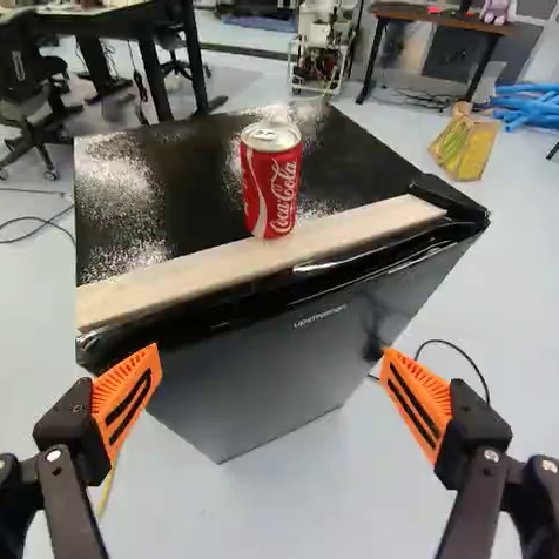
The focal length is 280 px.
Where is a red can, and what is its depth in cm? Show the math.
Pixel: (273, 187)
Opposite edges: (241, 179), (300, 179)
Span in the image = 300 − 241 = 59 px
True span ≈ 5.6 cm
Distance = focal length × true span / span in the image = 280 × 5.6 / 59 = 26.6 cm
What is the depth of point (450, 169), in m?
1.858
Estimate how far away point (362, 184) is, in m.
0.393
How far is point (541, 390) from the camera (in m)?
1.037
